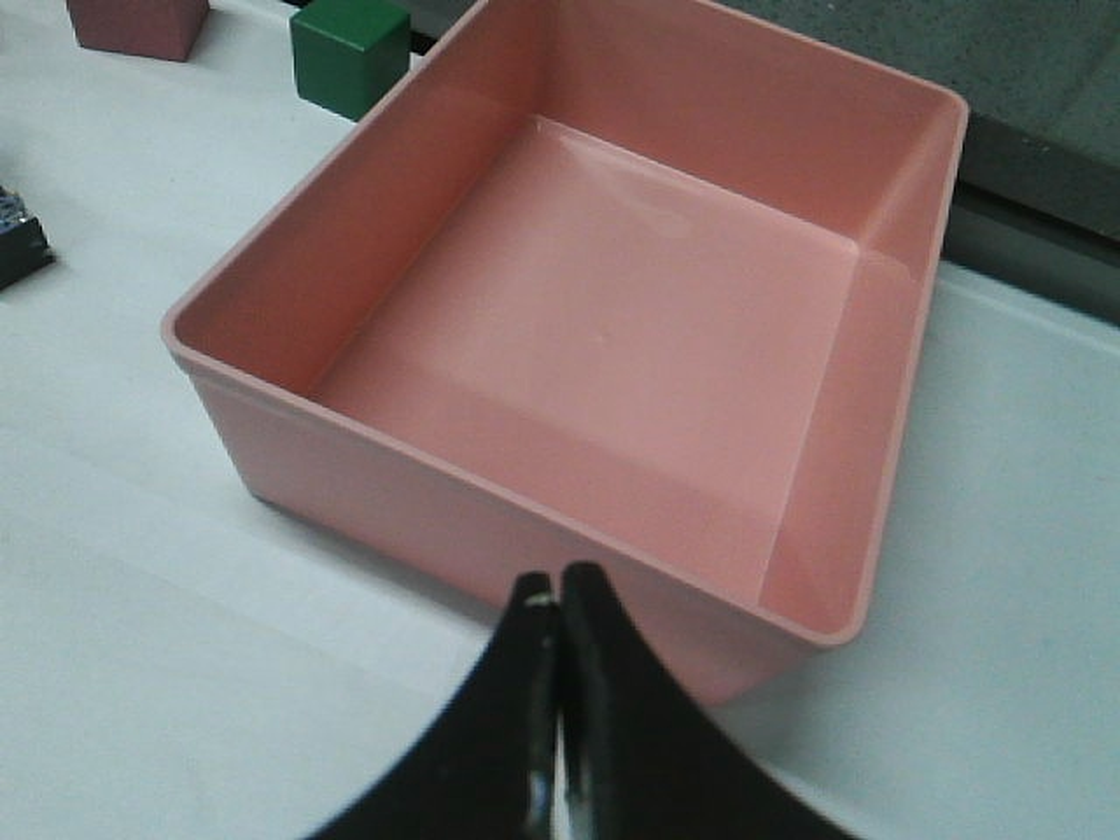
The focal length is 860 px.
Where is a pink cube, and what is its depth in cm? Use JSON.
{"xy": [137, 27], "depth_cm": 49.2}
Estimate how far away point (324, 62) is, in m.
0.483
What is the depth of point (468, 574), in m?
0.327
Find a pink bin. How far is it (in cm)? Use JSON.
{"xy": [588, 307], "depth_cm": 44.7}
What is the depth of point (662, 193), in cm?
51.0
